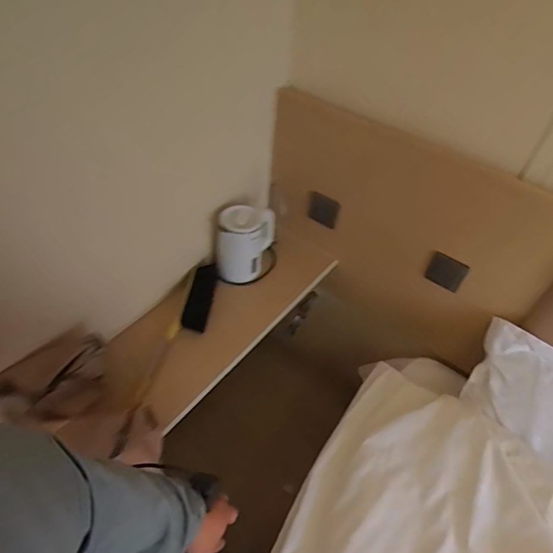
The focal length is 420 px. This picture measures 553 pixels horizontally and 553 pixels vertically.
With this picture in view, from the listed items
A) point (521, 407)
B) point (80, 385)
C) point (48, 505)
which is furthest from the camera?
point (521, 407)

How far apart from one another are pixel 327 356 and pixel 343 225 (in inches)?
19.97

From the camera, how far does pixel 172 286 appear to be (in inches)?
41.86

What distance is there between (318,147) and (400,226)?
0.308m

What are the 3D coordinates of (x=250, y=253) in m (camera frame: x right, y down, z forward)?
(-0.066, -0.058, 1.073)

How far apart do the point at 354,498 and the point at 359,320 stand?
0.557 m

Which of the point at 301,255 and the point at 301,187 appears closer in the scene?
the point at 301,187

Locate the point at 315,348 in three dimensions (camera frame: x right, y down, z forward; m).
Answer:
(0.138, 0.251, 1.473)

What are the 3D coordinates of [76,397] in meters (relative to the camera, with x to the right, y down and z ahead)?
(-0.384, 0.233, 0.812)

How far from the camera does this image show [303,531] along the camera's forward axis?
88.2 cm

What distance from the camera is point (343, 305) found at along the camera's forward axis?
4.520 ft

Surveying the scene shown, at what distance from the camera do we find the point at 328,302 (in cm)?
143.0

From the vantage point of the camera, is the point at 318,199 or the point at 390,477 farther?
the point at 318,199

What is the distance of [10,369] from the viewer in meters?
0.778

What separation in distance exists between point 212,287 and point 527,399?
0.760 meters

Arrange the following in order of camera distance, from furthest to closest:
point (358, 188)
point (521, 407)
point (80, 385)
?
1. point (358, 188)
2. point (521, 407)
3. point (80, 385)

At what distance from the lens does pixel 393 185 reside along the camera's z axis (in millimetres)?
1019

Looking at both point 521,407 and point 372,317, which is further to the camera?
point 372,317

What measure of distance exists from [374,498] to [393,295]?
1.780ft

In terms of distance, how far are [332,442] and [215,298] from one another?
0.450 m

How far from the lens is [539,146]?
2.644 ft

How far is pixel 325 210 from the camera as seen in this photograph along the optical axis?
1.123 metres

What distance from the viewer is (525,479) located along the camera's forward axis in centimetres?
86.9
